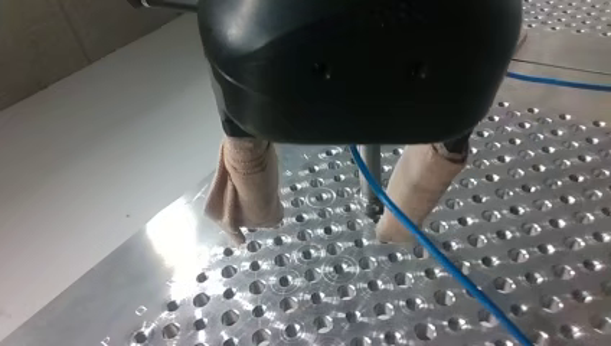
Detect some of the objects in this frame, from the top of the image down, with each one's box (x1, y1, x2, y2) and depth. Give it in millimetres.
blue cable: [507, 72, 611, 92]; 330 mm
metal rod: [359, 144, 382, 213]; 226 mm

